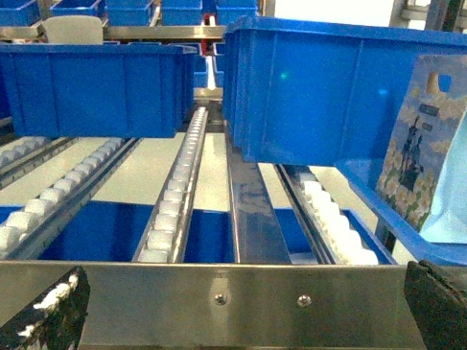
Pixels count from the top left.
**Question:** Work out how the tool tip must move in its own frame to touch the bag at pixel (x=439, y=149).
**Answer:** right: 17.3 cm, down: 6.0 cm, forward: 20.9 cm

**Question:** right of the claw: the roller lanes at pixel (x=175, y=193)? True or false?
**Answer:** false

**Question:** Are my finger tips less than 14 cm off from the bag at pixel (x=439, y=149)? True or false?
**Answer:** false

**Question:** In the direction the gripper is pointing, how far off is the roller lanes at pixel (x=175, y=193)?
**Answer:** about 31.9 cm

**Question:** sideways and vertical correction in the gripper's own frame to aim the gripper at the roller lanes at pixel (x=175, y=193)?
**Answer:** left: 5.6 cm, down: 16.8 cm

